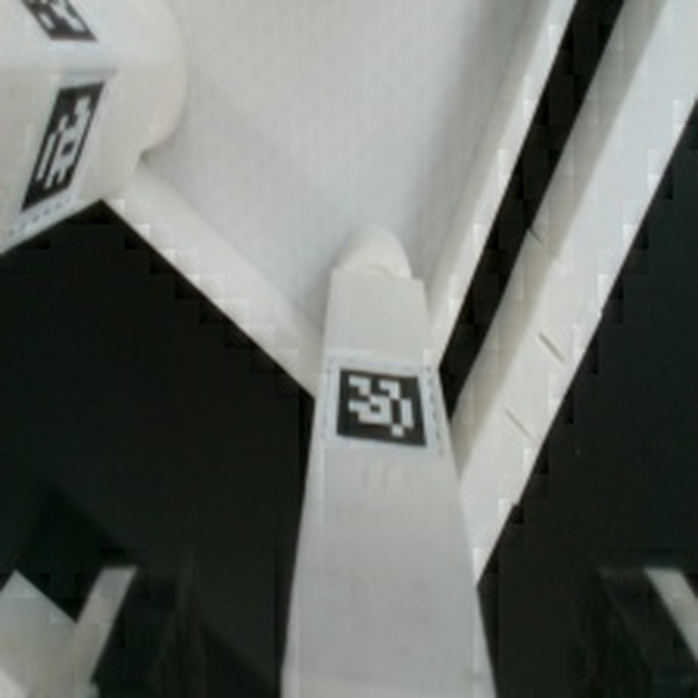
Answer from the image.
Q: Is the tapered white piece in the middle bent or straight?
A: Straight
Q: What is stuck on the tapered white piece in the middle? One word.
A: Marker
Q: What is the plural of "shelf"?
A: The plural of "shelf" is "shelves".
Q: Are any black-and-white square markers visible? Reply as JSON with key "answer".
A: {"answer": "yes"}
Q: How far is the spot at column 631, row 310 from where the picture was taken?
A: Around 8.2 in.
